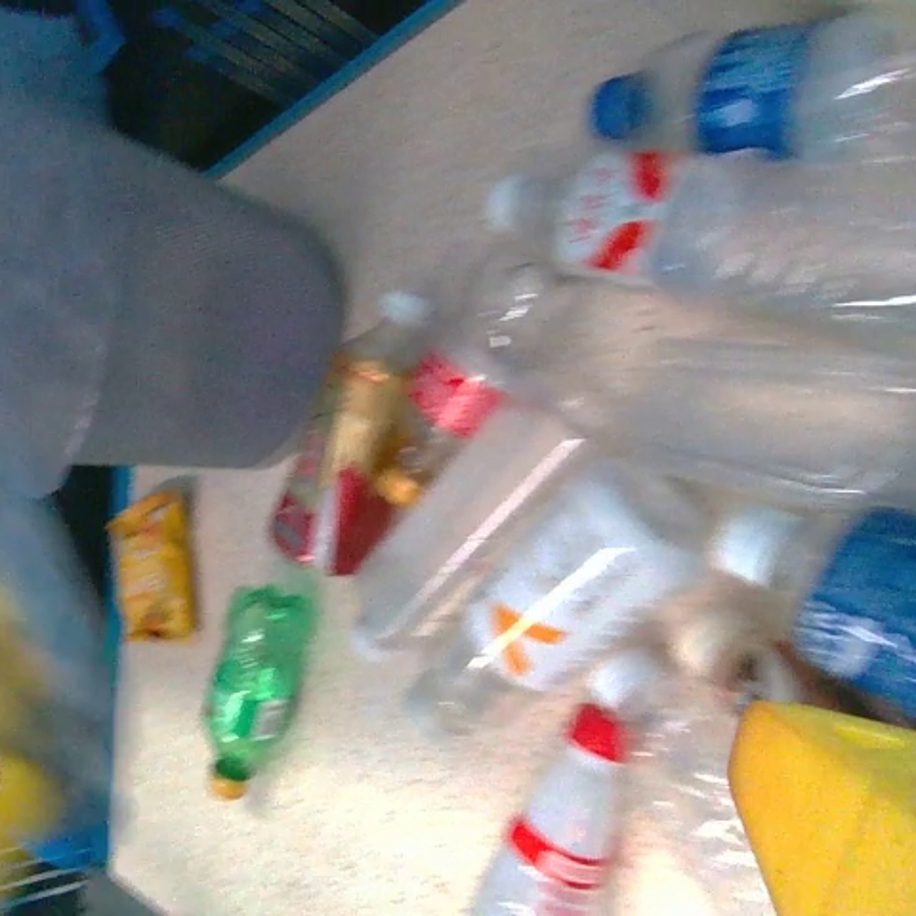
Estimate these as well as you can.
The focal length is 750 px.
1. To touch the green bottle @ x=268, y=628, would the camera have to travel farther than the white-capped bottle @ x=558, y=853 is from it?
Yes.
2. To give the white-capped bottle @ x=558, y=853 more sideways clearance from the green bottle @ x=268, y=628, which way should the white-capped bottle @ x=558, y=853 be slid in the image, left or right?
Right.
3. If the green bottle @ x=268, y=628 were perfectly sharp in this shot, would any blur on the white-capped bottle @ x=558, y=853 come from it being in front of the focus or behind the focus?
In front of the focus.
4. To approach the white-capped bottle @ x=558, y=853 from the side away from the green bottle @ x=268, y=628, do I come in from the right or left, in the camera view?
Right.
